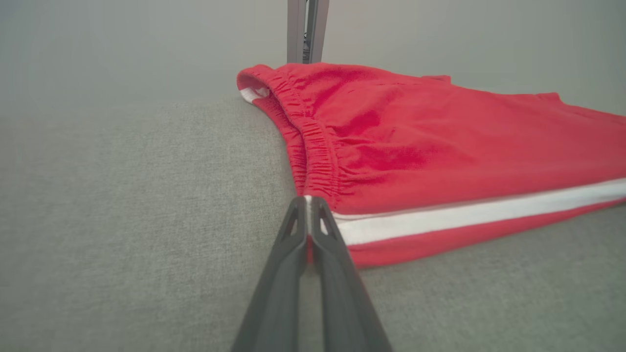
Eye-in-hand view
depth excess of pixel (x=461, y=158) over pixel (x=402, y=318) ... 1.9 in.
pixel (x=402, y=318) to pixel (x=387, y=279) dist ... 0.7 in.
distance from pixel (x=398, y=281) to pixel (x=99, y=127) ... 9.0 in.
line length pixel (x=504, y=336) to pixel (x=461, y=158) ... 3.8 in.
nearest to cam (pixel (x=99, y=127)|pixel (x=431, y=65)) ... Pixel (x=99, y=127).
